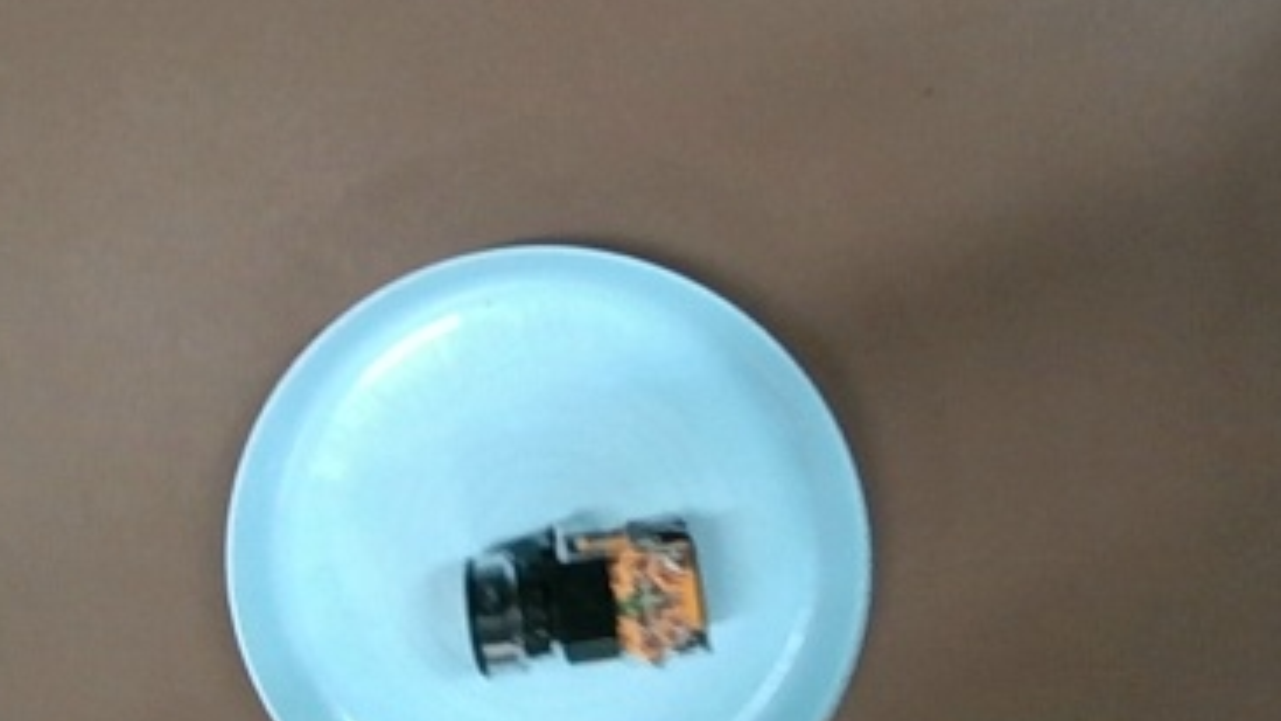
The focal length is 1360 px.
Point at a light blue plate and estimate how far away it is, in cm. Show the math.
Location: (519, 390)
Edge pixels: (229, 560), (869, 560)
Size in the image = 869 - 229 = 640 px
True size ≈ 18.6 cm
Distance = focal length * true size / size in the image = 1360 * 18.6 / 640 = 39.5 cm
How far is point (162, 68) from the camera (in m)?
0.398
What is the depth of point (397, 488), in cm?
40.1
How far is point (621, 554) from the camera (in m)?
0.385
